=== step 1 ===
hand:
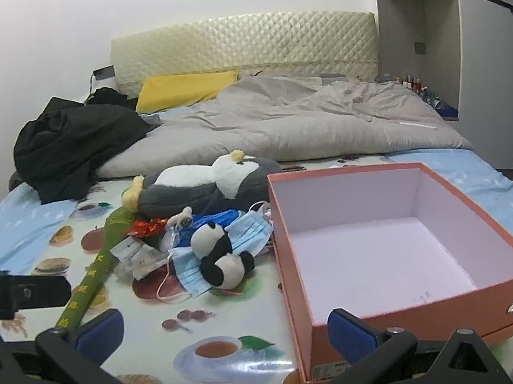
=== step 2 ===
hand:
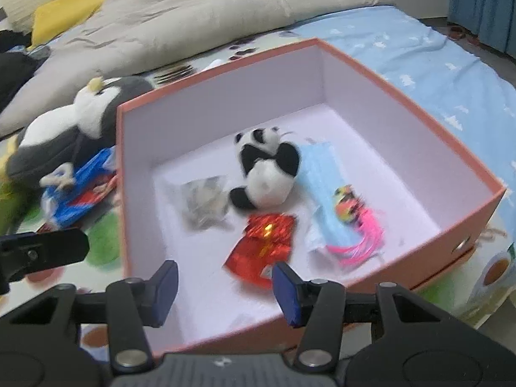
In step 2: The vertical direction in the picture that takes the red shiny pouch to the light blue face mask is up.
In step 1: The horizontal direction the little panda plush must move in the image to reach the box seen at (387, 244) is right.
